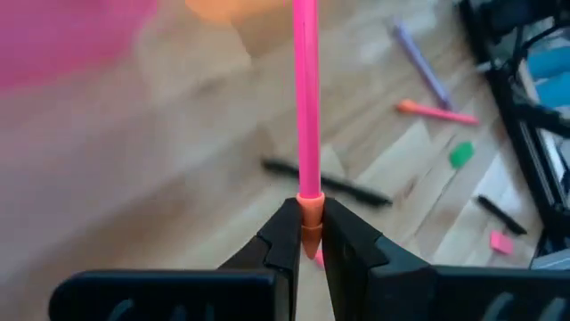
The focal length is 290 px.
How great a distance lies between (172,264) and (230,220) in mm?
45

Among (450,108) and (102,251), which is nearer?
(102,251)

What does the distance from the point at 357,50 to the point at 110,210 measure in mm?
257

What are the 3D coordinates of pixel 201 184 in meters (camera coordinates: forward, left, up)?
(0.192, 0.057, -0.014)

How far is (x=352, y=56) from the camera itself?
28.5cm

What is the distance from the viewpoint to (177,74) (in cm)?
19.2

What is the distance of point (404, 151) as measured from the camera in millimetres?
313

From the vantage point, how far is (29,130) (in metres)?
0.15

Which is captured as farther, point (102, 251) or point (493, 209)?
point (493, 209)

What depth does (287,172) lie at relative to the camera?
22.8 centimetres

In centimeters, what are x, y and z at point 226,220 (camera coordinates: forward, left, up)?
(19.8, 4.2, -4.0)

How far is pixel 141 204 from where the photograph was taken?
0.562 feet

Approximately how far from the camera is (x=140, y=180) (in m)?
0.17

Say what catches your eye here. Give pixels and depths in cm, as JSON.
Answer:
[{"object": "long slim pink pencil", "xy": [306, 98], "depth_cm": 9.2}, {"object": "pink translucent plastic bin", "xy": [61, 40], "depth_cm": 15.9}]

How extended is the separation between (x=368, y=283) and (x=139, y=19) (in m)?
0.20

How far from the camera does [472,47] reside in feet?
1.42

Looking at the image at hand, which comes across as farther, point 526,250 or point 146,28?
point 526,250

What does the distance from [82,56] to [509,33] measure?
0.52m
